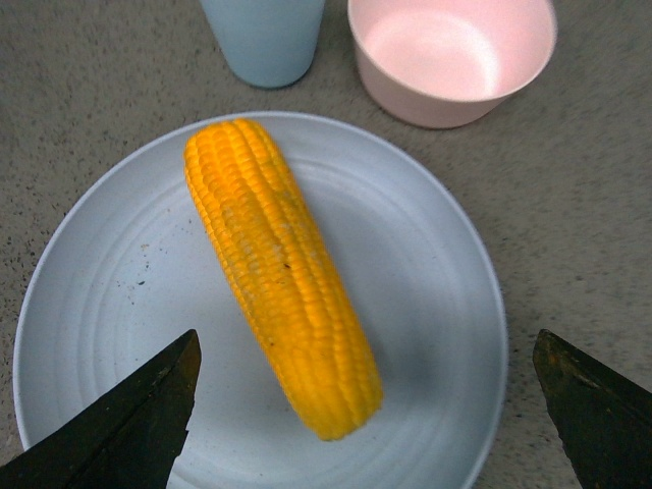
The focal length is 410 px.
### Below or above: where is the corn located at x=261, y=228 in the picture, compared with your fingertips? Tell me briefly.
The corn located at x=261, y=228 appears above the fingertips in the picture.

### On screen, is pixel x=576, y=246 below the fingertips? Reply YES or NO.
NO.

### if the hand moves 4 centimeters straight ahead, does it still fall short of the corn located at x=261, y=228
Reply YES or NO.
YES

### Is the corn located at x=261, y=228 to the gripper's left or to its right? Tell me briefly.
Horizontally, the corn located at x=261, y=228 is offset from the gripper to the left.

